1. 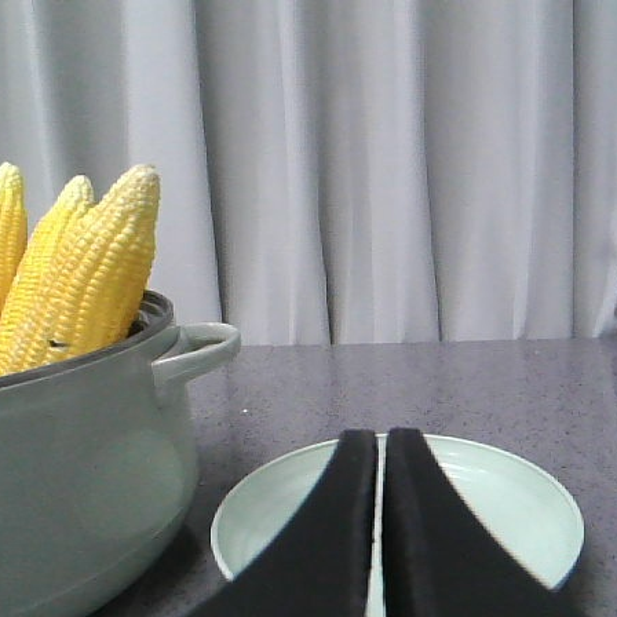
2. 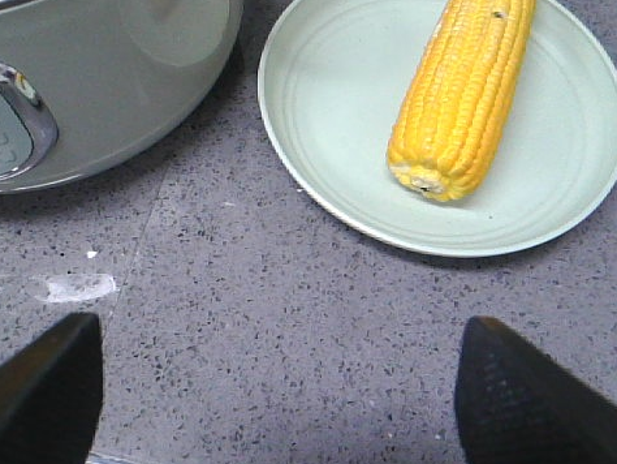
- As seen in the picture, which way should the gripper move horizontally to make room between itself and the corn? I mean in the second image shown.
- left
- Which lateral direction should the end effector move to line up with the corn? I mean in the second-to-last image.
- left
